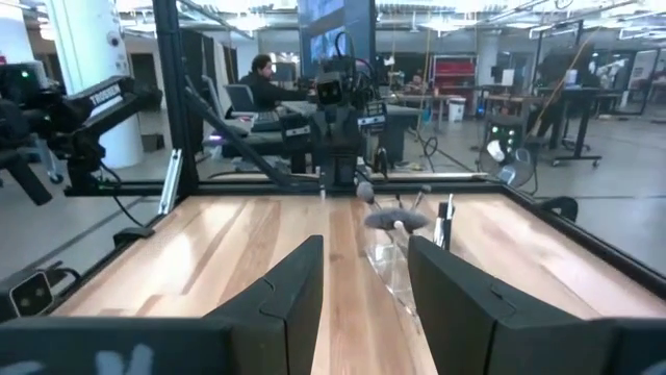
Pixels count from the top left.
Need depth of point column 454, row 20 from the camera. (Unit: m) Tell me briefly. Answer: Seen from the camera, point column 454, row 20 lies at a depth of 4.095m.
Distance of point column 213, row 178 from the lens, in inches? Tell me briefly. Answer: The depth of point column 213, row 178 is 32.6in.
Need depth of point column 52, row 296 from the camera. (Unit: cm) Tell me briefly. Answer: Point column 52, row 296 lies at roughly 37.8cm from the camera.
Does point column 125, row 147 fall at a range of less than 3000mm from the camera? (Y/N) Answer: N
